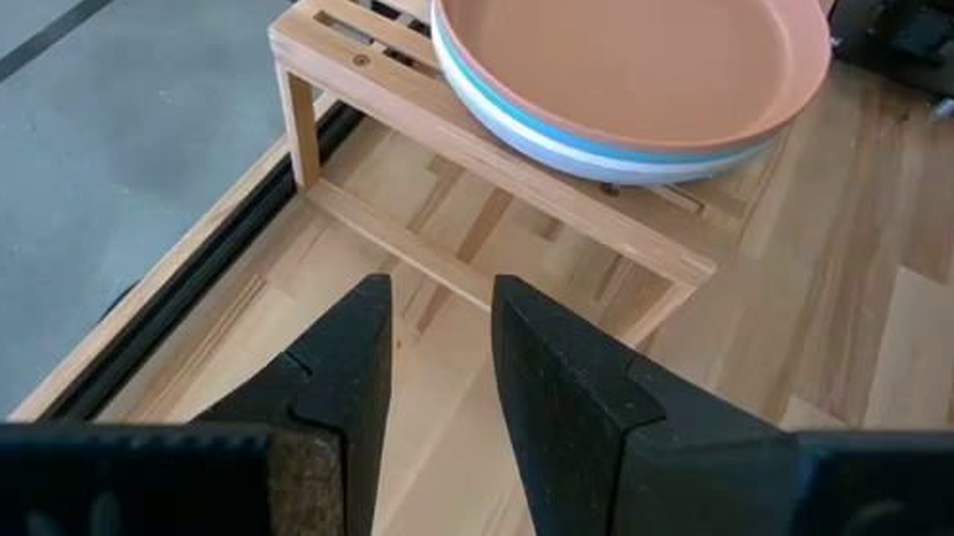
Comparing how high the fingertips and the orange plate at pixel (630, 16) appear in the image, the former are lower.
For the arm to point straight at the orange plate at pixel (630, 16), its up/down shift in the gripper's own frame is 3.3 cm up.
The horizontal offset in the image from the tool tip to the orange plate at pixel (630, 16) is 11.1 cm right.
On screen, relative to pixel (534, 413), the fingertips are higher.
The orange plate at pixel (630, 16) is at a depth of 31.9 cm.
